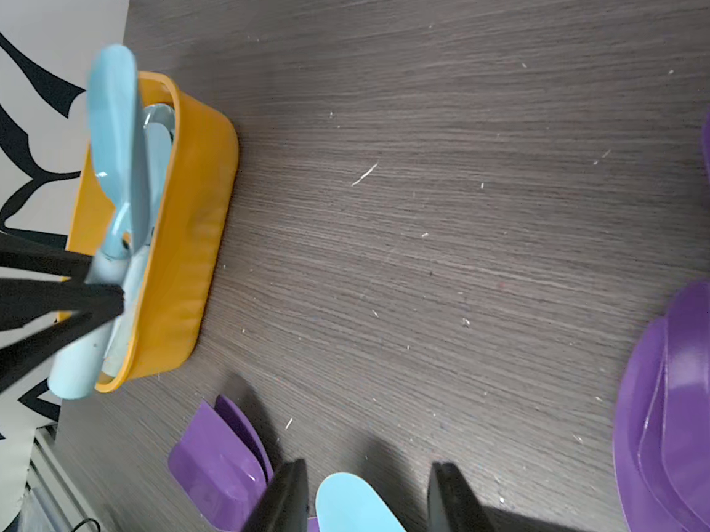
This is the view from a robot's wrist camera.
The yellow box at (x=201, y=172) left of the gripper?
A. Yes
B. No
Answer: A
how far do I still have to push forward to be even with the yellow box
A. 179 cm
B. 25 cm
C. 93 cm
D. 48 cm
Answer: B
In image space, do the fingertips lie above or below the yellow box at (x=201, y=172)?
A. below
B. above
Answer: A
